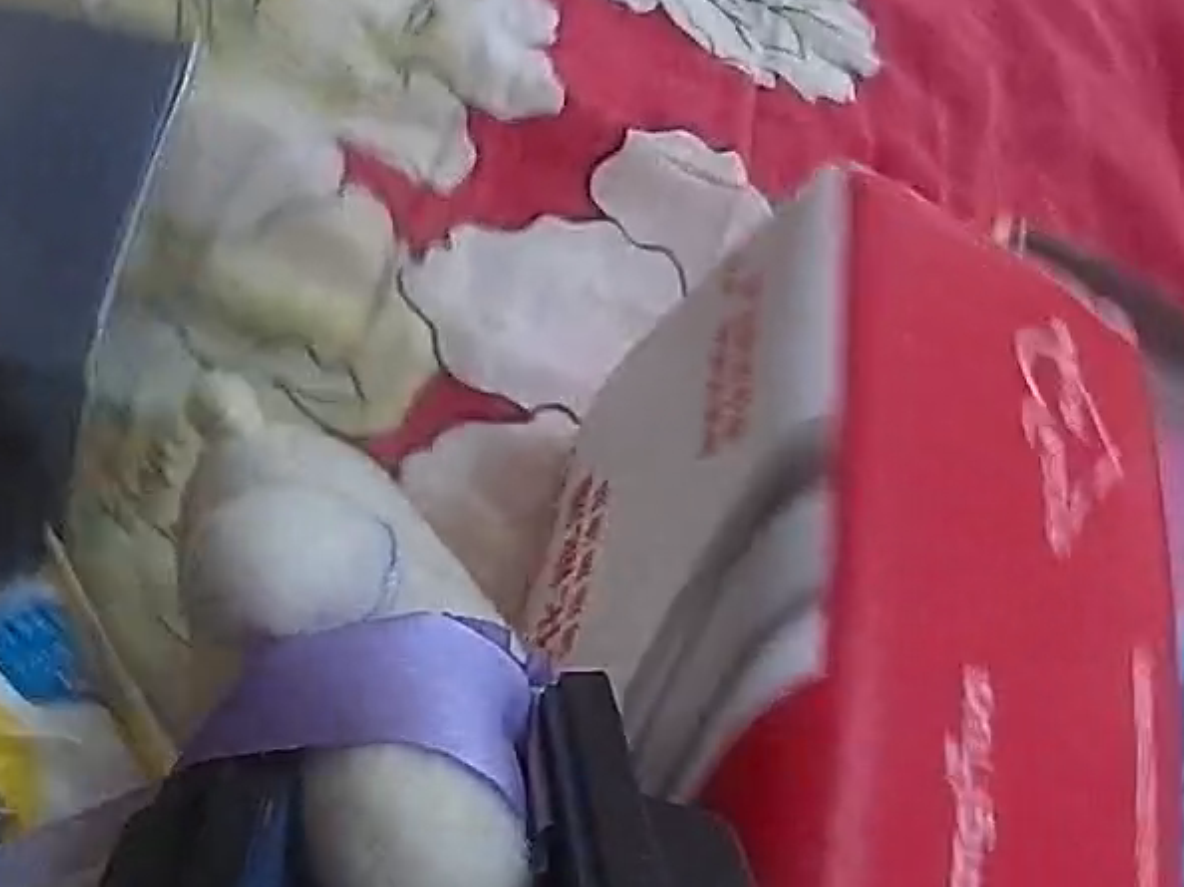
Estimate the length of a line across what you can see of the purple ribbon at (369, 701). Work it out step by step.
Physical size ~ 2.8 cm
Opposite edges: (239, 674), (532, 736)
Size in the image = sqrt((532 - 239)**2 + (736 - 674)**2) = 299 px
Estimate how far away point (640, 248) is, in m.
0.260
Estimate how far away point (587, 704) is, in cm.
10.7
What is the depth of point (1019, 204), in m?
0.327
